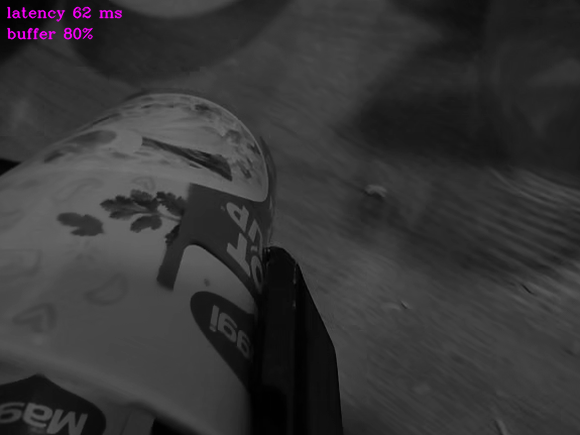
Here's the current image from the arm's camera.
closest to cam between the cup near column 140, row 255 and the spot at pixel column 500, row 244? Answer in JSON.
{"answer": "cup near column 140, row 255"}
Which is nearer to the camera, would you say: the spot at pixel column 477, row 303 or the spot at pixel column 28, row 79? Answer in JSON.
{"answer": "spot at pixel column 477, row 303"}
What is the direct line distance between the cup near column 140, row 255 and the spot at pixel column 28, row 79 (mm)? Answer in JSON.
{"answer_mm": 269}
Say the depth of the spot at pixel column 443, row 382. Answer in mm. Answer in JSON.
{"answer_mm": 156}
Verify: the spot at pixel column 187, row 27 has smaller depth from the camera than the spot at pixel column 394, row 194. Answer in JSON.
{"answer": false}
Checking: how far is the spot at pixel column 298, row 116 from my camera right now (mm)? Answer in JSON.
{"answer_mm": 205}
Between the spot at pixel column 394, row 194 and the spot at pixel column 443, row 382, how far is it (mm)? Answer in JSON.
{"answer_mm": 80}
